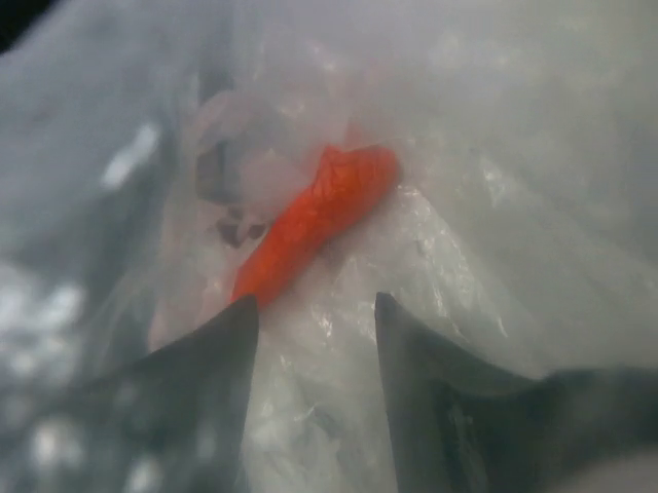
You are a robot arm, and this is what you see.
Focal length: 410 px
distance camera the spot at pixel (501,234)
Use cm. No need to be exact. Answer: The camera is 16 cm from the spot at pixel (501,234).
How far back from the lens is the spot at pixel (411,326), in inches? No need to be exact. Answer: 4 in from the camera.
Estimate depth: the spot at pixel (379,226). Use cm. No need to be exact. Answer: 20 cm from the camera.
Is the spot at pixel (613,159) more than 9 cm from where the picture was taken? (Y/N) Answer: Y.
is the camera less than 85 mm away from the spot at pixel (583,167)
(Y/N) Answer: N.
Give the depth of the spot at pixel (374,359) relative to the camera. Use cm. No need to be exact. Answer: Around 19 cm.
